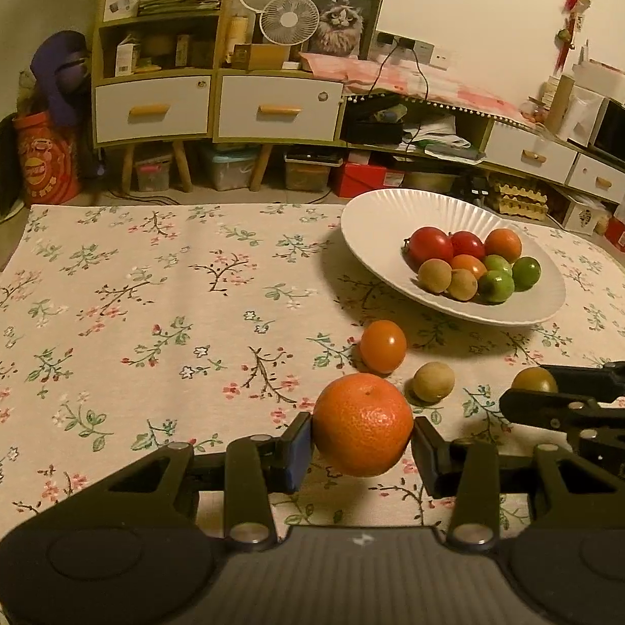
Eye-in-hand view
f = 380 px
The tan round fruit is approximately 2.5cm in width.
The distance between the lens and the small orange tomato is 23.4cm.
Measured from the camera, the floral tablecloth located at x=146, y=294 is 24.6cm away.
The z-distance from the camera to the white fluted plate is 34.1cm.
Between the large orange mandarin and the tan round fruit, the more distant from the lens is the tan round fruit.
